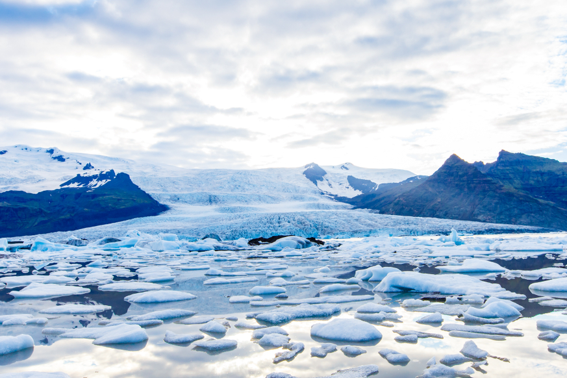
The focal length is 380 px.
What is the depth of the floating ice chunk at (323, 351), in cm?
352.9
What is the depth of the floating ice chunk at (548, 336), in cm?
382.4
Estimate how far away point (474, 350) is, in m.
3.363
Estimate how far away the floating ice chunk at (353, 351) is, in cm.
351.6
